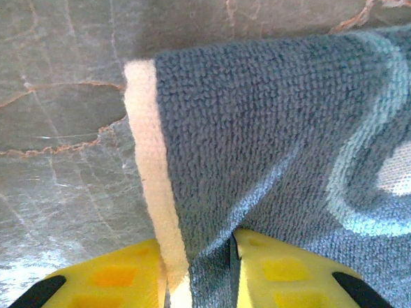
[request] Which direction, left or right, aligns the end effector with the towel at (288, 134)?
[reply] Right
